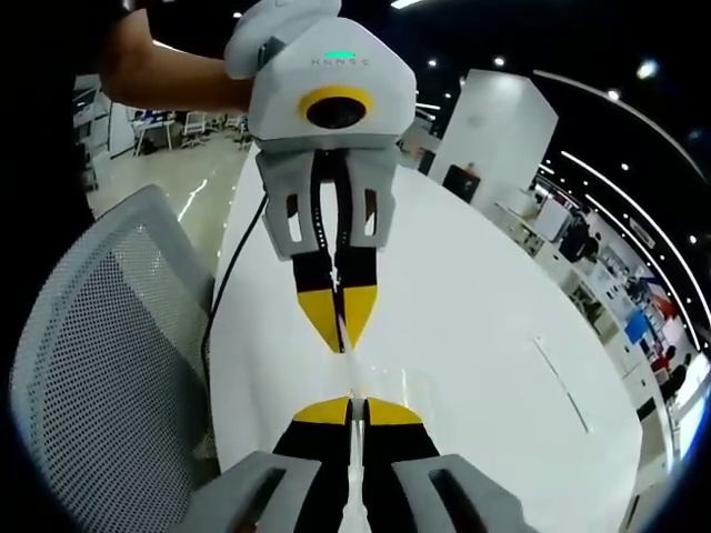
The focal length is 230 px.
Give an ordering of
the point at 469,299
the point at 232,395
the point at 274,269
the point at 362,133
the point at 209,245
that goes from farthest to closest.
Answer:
the point at 209,245 → the point at 469,299 → the point at 274,269 → the point at 232,395 → the point at 362,133

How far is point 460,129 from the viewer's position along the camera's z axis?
82.69 inches

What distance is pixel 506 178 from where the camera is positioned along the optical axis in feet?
6.707

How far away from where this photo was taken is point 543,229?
1642mm

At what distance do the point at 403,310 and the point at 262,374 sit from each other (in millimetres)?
225

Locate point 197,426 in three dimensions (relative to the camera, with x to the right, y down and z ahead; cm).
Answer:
(-15.7, 14.2, 16.5)

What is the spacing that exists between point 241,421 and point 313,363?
101 millimetres

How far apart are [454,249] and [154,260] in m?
0.657

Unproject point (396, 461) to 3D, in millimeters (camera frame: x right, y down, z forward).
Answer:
(13, 56, 59)

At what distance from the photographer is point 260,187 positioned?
0.557 meters

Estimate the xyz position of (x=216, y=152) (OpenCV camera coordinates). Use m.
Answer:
(-2.407, -2.307, 3.115)

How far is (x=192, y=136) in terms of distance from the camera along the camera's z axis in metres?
3.234

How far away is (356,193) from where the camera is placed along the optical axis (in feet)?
0.443

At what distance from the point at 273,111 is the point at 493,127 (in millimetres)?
2926

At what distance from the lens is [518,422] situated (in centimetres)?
23.7

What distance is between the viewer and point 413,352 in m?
0.296

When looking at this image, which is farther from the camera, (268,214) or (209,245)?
(209,245)

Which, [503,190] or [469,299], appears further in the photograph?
[503,190]

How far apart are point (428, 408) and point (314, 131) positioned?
0.278 meters

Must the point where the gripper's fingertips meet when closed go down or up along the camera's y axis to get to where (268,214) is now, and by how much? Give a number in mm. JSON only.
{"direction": "up", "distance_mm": 98}

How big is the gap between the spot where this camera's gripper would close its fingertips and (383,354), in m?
0.157

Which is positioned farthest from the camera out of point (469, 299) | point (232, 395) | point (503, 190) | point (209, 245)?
point (503, 190)

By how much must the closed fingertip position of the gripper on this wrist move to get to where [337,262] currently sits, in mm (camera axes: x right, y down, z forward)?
(-22, -69, 20)

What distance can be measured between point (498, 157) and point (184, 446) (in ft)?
9.738

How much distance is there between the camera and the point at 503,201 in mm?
2116

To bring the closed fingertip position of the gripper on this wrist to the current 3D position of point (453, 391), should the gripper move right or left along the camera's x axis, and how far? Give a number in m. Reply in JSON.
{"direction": "right", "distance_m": 0.116}

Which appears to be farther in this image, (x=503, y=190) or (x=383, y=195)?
(x=503, y=190)
